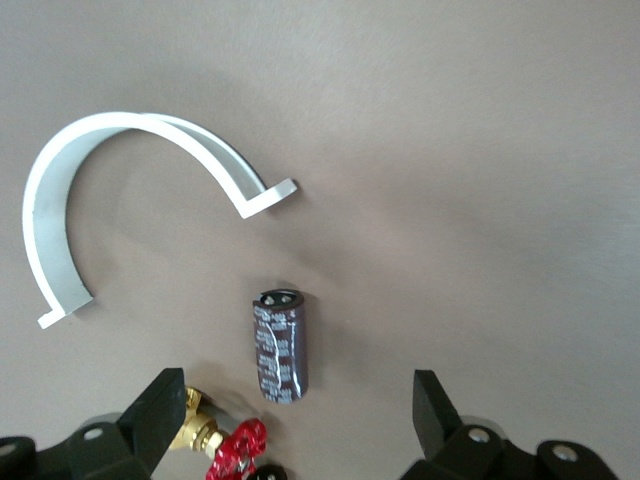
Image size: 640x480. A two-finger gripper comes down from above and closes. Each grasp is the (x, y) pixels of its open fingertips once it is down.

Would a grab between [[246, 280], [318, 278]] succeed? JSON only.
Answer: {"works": false, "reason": "slips"}

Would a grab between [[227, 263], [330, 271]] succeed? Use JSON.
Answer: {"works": false, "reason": "misses"}

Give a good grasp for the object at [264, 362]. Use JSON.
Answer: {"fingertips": [[248, 333], [325, 341]]}

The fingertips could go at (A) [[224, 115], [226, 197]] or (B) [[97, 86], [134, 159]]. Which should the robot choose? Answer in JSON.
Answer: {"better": "B", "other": "slips"}

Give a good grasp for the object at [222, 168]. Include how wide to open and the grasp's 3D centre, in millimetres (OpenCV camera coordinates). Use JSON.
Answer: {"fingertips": [[75, 110], [105, 159]], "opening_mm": 32, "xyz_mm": [-139, -65, 230]}

